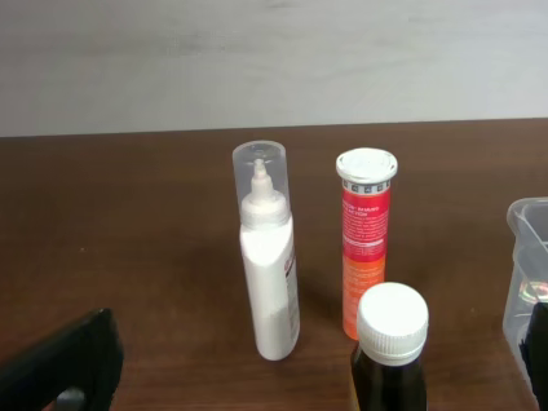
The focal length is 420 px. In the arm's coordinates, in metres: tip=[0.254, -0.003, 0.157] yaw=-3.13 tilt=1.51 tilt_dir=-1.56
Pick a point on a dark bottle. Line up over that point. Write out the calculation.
Dark bottle: pixel (393, 313)
Where the gripper would land: below the image
Offset right in the image ≈ 0.028 m
Offset up in the image ≈ 0.059 m
Image right, in the arm's axes = (cos(yaw), sin(yaw)) = (cos(-3.13), sin(-3.13)) = (-1.000, -0.012)
Image up, in the arm's axes = (-sin(yaw), cos(yaw)) = (0.012, -1.000)
Move = offset right × image right + offset up × image up = 0.028 × (-1.000, -0.012) + 0.059 × (0.012, -1.000) = (-0.027, -0.059) m
Target = tip + move = (0.254, -0.003) + (-0.027, -0.059) = (0.227, -0.062) m
Distance to move = √((-0.027)² + (-0.059)²) = 0.065 m
Lined up before the move (within 0.02 m)? 0.065 ≥ 0.02, so no
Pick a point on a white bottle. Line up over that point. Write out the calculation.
White bottle: pixel (266, 230)
Where the gripper would land: below the image
Offset right in the image ≈ -0.034 m
Offset up in the image ≈ 0.130 m
Image right, in the arm's axes = (cos(yaw), sin(yaw)) = (cos(-3.13), sin(-3.13)) = (-1.000, -0.012)
Image up, in the arm's axes = (-sin(yaw), cos(yaw)) = (0.012, -1.000)
Move = offset right × image right + offset up × image up = -0.034 × (-1.000, -0.012) + 0.130 × (0.012, -1.000) = (0.036, -0.130) m
Target = tip + move = (0.254, -0.003) + (0.036, -0.130) = (0.290, -0.133) m
Distance to move = √(0.036² + (-0.130)²) = 0.135 m
Lined up before the move (within 0.02 m)? 0.135 ≥ 0.02, so no
